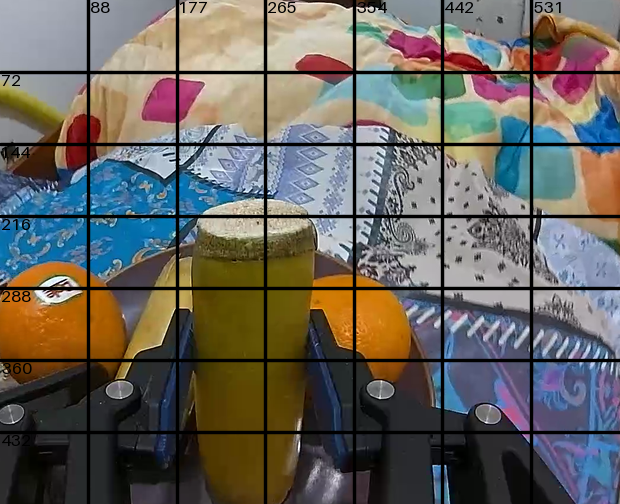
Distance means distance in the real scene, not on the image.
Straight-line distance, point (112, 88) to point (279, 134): 0.374m.
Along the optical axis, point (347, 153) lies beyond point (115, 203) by 0.082m.
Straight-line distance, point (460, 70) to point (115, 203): 0.582m.
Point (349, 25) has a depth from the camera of 0.663m.
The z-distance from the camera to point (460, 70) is 0.548m.
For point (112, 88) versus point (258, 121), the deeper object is point (112, 88).
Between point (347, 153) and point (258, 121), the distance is 0.143m.
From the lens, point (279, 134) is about 0.384m away.
